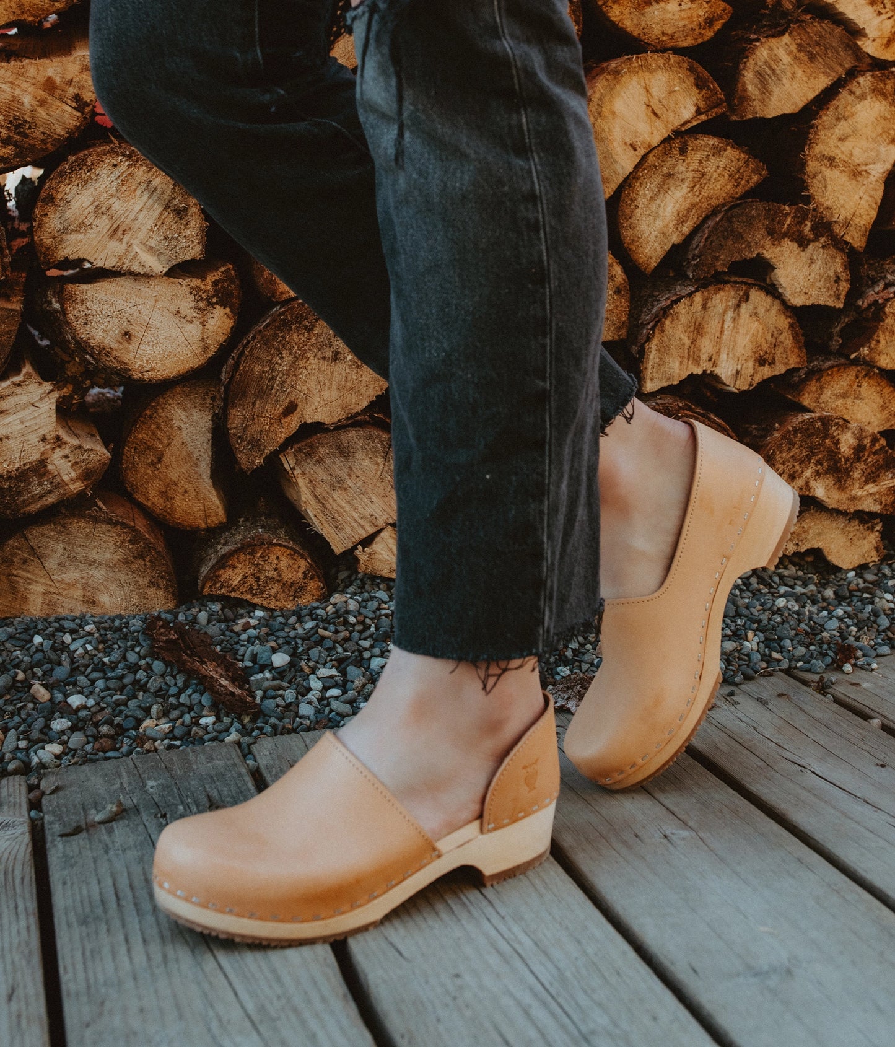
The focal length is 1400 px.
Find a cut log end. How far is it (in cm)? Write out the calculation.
Position in the image: (341, 482)
Edge pixels: (312, 437), (373, 533)
Apparent span = √((373 − 312)² + (533 − 437)²) = 114 px
Physical span ≈ 10.3 cm
Distance = focal length × physical span ÷ apparent span = 1400 × 10.3 ÷ 114 = 126.5 cm
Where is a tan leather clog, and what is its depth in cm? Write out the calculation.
Position in the image: (344, 847)
Edge pixels: (156, 891), (555, 797)
Apparent span = √((555 − 156)² + (891 − 797)²) = 410 px
Physical span ≈ 23.2 cm
Distance = focal length × physical span ÷ apparent span = 1400 × 23.2 ÷ 410 = 79.2 cm
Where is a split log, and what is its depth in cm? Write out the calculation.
Position in the image: (140, 323)
Edge pixels: (44, 333), (239, 306)
Apparent span = √((239 − 44)² + (333 − 306)²) = 197 px
Physical span ≈ 16.4 cm
Distance = focal length × physical span ÷ apparent span = 1400 × 16.4 ÷ 197 = 116.5 cm
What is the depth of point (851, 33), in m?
1.271
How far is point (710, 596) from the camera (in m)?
0.928
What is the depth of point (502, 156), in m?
0.722
